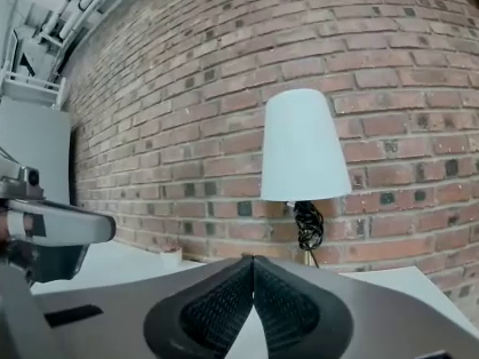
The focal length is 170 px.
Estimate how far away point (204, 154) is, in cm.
49.6
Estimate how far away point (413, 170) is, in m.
0.312
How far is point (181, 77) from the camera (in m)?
0.543
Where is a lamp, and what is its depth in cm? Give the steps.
Location: (304, 146)
Opposite edges: (262, 177), (348, 177)
Span in pixels = 348 - 262 = 86 px
Actual span: about 13.4 cm
Distance from the camera = focal length * actual span / span in pixels = 170 * 13.4 / 86 = 26.5 cm
